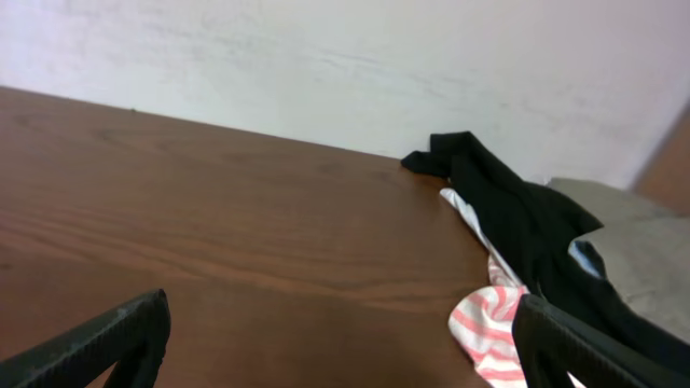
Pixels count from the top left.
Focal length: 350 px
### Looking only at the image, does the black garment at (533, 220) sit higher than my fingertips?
yes

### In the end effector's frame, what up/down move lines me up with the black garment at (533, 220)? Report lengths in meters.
0.139 meters down

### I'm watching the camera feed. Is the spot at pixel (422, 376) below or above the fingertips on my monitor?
below

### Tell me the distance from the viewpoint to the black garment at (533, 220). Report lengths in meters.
0.430 meters

